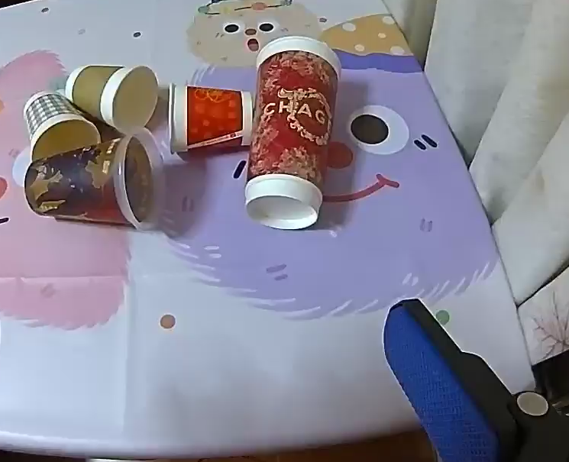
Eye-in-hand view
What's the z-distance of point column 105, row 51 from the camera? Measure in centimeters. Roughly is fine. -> 62 centimeters
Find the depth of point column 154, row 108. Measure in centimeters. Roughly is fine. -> 55 centimeters
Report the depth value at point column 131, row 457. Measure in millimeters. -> 373 millimeters
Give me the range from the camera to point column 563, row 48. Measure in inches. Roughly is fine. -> 12 inches
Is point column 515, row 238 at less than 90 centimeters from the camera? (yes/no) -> yes
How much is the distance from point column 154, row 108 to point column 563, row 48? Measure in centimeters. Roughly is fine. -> 46 centimeters
